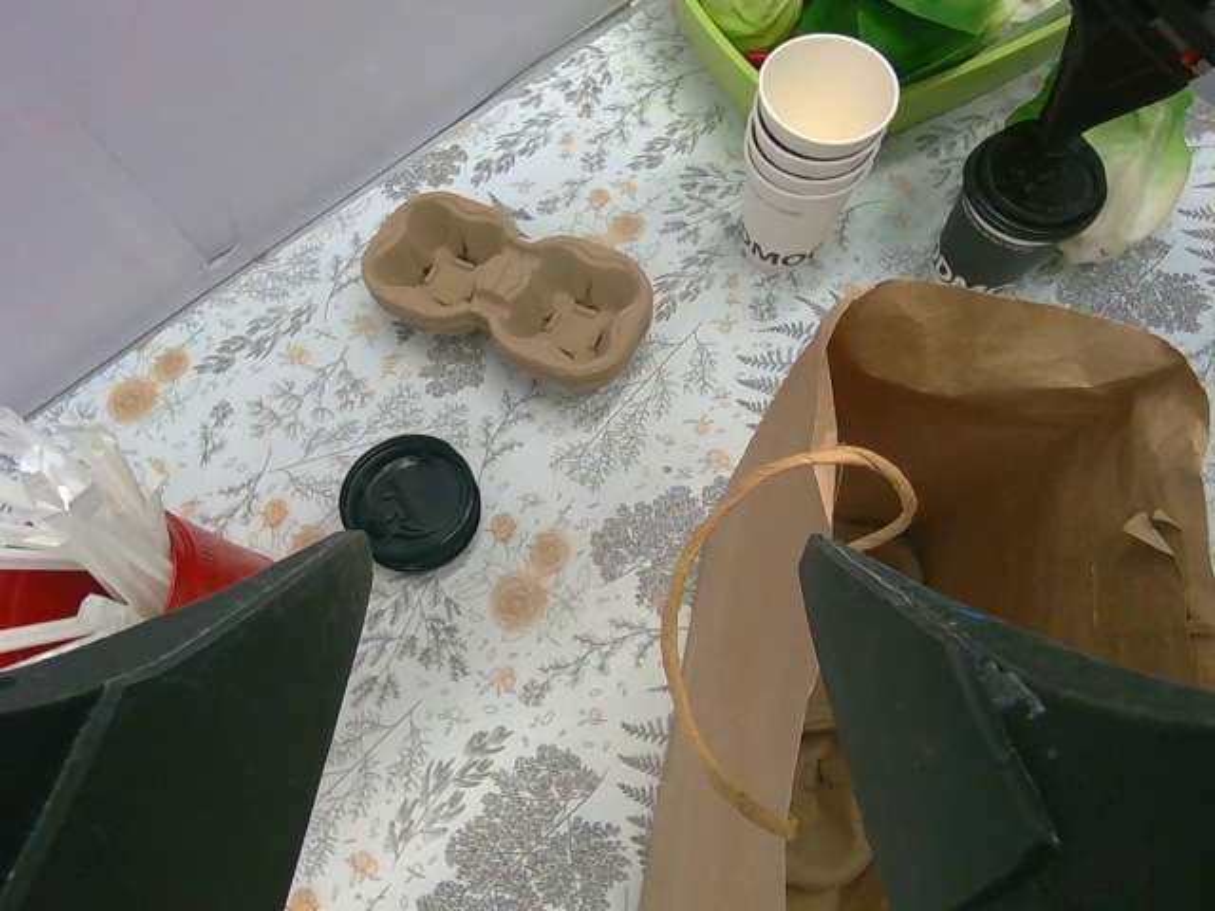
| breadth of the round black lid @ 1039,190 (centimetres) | 8.9 |
